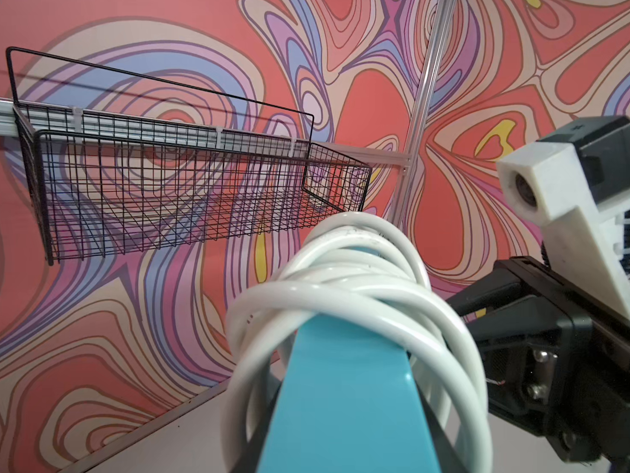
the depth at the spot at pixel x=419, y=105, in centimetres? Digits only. 77.8
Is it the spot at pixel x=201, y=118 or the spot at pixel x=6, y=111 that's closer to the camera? spot at pixel x=6, y=111
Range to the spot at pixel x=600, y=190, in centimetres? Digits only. 12.1
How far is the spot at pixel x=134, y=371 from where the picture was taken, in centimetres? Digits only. 50.2
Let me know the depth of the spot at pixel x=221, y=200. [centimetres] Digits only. 50.9
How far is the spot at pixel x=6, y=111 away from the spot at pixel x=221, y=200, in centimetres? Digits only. 25.4
